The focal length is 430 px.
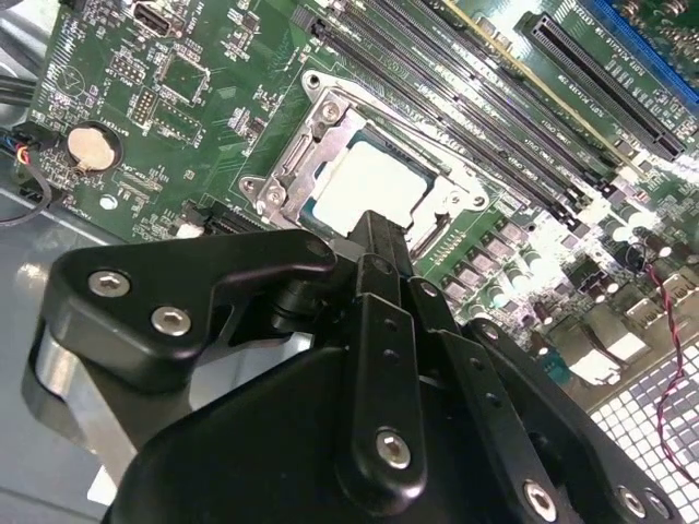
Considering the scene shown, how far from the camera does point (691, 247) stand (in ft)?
0.718

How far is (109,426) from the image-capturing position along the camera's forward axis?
0.210 ft

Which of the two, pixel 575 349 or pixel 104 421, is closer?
pixel 104 421

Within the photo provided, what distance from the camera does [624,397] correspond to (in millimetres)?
221

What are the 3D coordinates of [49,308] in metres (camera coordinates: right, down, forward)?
(-0.047, 0.008, 0.067)

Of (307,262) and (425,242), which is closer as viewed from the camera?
(307,262)

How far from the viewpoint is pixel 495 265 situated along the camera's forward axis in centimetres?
22.8

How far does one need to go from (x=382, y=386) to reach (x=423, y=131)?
0.144 meters

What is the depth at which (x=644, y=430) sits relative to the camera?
0.673ft

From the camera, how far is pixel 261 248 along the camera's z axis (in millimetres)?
100

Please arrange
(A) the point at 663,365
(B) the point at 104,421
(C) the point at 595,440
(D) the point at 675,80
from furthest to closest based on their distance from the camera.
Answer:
1. (A) the point at 663,365
2. (D) the point at 675,80
3. (C) the point at 595,440
4. (B) the point at 104,421

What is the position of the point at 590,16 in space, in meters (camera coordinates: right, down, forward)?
(0.096, -0.096, 0.169)

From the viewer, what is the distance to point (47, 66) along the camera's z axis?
180 millimetres

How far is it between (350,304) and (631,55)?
0.549 feet

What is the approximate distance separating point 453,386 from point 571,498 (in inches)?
1.19

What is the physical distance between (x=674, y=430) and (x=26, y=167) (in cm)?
30.9

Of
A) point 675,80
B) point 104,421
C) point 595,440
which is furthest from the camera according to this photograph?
point 675,80

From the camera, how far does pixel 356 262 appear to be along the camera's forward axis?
12.4 cm

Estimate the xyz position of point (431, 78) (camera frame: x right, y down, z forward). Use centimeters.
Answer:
(3.5, -7.6, 18.0)

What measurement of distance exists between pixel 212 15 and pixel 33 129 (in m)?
0.094

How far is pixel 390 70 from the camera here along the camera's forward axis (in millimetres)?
178

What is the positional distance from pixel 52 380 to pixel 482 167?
182 millimetres

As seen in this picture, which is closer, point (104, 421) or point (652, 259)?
point (104, 421)
